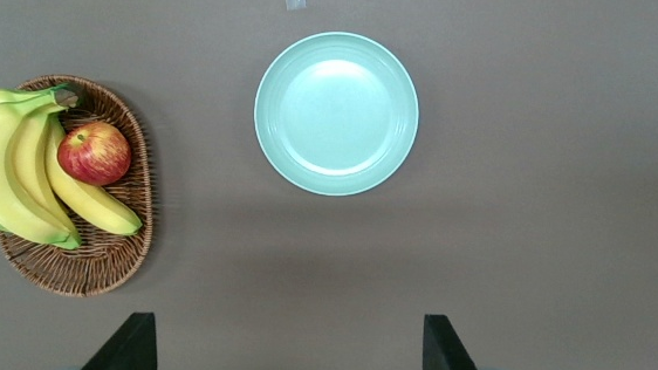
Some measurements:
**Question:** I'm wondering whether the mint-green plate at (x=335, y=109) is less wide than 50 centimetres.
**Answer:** yes

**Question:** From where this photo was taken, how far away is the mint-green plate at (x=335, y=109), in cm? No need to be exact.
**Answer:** about 57 centimetres

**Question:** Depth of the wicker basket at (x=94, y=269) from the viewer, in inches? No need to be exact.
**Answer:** about 23 inches

